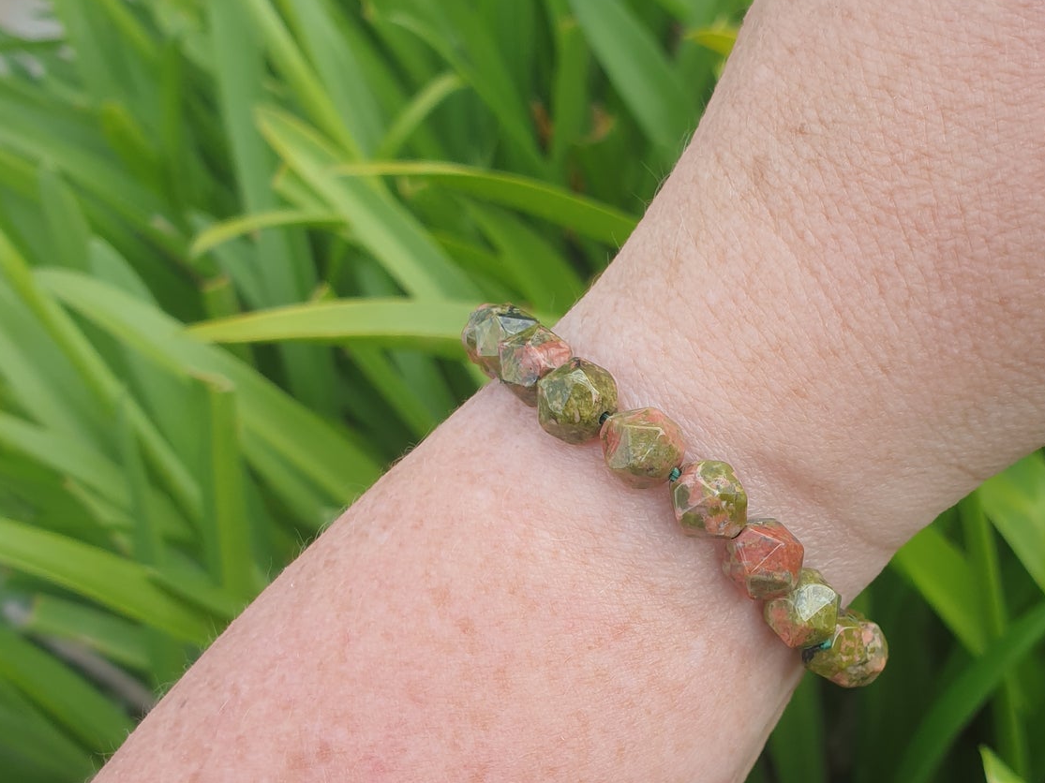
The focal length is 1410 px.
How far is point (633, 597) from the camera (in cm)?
16.2
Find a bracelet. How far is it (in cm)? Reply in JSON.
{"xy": [688, 480], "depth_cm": 16.2}
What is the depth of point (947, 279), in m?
0.16
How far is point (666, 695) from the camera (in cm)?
15.9
